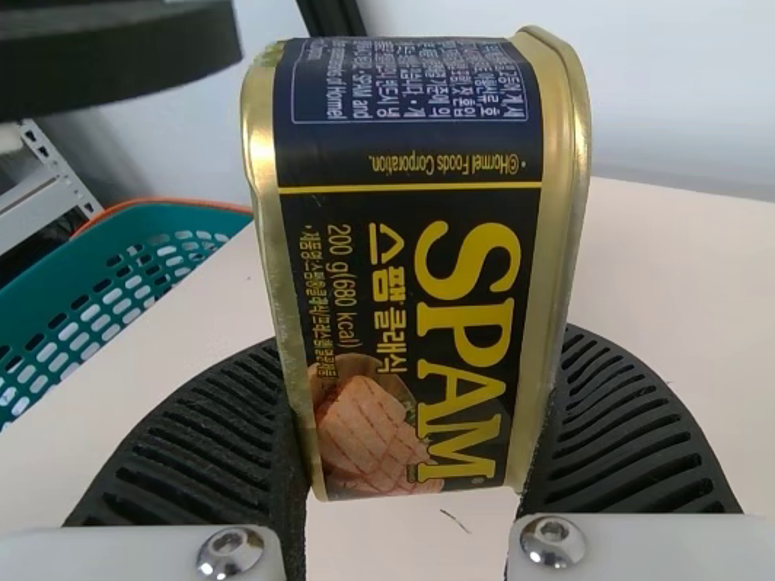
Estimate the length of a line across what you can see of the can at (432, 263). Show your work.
Physical size ≈ 4.6 cm
Opposite edges: (264, 272), (575, 257)
Size in the image = √((575 − 264)² + (272 − 257)²) = 311 px
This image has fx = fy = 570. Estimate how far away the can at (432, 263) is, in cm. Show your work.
Depth = focal length × physical size ÷ size in the image = 570 × 4.6 ÷ 311 = 8.4 cm
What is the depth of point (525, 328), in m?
0.091
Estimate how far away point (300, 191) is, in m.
0.075
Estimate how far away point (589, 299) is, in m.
0.403
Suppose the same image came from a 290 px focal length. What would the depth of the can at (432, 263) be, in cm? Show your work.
Depth = focal length × physical size ÷ size in the image = 290 × 4.6 ÷ 311 = 4.3 cm
